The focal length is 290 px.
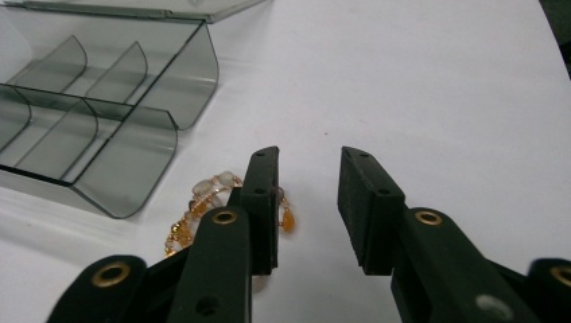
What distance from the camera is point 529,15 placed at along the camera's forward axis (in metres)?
0.225

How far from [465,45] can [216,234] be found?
0.231 meters

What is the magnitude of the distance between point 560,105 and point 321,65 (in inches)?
5.79

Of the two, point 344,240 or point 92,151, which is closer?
point 344,240

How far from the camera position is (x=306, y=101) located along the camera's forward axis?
19.2 cm

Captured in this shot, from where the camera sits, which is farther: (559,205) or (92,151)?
(92,151)

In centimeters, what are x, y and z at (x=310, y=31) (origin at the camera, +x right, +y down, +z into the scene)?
(2.1, -10.6, 23.9)

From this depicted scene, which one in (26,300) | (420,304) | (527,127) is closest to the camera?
(420,304)

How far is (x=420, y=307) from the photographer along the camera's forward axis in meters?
0.061

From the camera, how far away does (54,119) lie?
0.668 feet

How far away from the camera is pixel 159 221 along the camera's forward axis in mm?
151

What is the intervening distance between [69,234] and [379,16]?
10.40 inches

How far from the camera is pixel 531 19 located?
0.222 metres

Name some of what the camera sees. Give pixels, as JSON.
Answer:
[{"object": "bracelet", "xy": [202, 202]}, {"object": "box", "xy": [101, 135]}]

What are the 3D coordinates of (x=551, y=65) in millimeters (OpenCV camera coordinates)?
(176, -63, 192)

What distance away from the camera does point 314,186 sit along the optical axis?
15.4cm

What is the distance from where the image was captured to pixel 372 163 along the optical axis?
89mm

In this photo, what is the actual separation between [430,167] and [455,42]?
0.120 m
